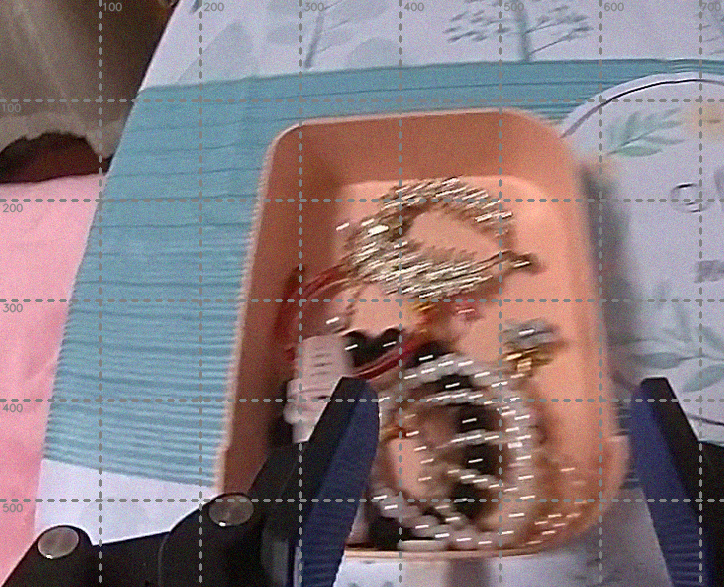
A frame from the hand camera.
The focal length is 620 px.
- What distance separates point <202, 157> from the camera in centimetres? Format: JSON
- {"result_cm": 32.5}
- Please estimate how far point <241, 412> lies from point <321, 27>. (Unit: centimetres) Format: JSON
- {"result_cm": 25.0}
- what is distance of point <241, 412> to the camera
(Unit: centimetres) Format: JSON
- {"result_cm": 21.2}
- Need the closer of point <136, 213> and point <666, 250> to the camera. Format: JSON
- {"result": "point <666, 250>"}
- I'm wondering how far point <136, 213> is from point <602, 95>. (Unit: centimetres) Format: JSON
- {"result_cm": 25.6}
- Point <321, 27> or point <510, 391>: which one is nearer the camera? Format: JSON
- {"result": "point <510, 391>"}
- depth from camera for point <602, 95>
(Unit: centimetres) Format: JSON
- {"result_cm": 29.1}
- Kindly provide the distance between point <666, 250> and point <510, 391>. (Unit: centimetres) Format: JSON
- {"result_cm": 10.1}
